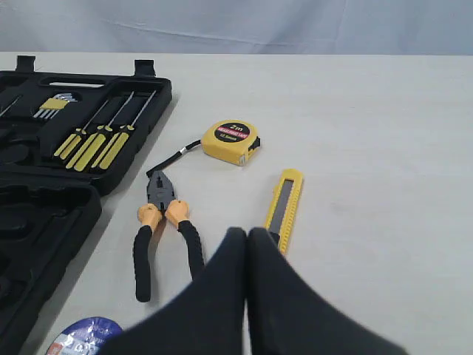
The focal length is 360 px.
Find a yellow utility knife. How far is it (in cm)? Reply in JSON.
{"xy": [284, 208], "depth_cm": 33.8}
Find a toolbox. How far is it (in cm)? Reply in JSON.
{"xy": [43, 185], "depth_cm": 33.6}
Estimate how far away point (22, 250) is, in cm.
30.6
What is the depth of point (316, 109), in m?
0.49
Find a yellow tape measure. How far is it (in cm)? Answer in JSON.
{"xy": [230, 141], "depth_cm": 40.3}
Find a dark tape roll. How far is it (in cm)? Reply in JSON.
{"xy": [83, 336], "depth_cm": 24.2}
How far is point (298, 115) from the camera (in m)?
0.48
